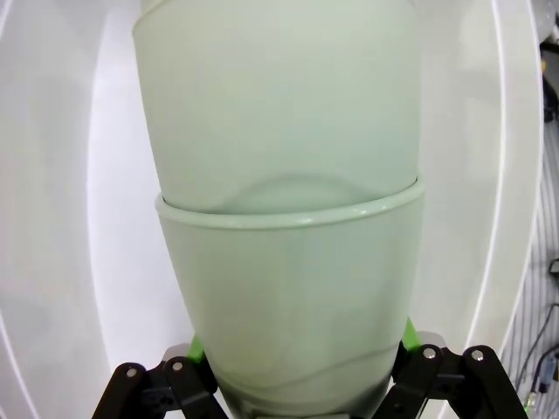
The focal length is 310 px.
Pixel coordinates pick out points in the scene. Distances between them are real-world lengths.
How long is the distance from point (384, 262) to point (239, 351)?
4.6cm

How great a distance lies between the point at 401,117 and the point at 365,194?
0.020 m

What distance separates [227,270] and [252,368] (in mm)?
33

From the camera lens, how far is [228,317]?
0.255 feet

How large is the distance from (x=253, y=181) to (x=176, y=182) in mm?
21

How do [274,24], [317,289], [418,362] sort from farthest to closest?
[418,362], [317,289], [274,24]

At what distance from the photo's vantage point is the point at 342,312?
75 millimetres

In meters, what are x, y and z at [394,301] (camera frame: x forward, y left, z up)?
(0.084, -0.030, -0.021)

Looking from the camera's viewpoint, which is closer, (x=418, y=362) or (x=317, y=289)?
(x=317, y=289)

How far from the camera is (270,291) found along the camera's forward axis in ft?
0.231

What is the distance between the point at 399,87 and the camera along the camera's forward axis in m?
0.063

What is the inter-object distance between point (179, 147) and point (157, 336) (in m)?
0.289

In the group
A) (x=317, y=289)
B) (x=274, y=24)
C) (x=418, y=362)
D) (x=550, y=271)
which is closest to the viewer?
(x=274, y=24)

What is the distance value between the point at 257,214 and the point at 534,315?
2.399ft

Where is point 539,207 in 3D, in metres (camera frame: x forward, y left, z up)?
(0.552, -0.572, 0.045)

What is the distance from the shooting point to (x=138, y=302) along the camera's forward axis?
298 mm

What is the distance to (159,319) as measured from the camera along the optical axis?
30.0 centimetres

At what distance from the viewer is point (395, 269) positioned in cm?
7.8

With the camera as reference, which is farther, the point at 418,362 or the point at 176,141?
the point at 418,362

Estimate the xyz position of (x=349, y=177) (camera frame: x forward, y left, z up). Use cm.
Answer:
(6.4, -1.3, 1.0)

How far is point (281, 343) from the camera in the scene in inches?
3.03

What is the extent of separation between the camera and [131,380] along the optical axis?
85 mm

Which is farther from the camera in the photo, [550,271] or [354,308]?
[550,271]
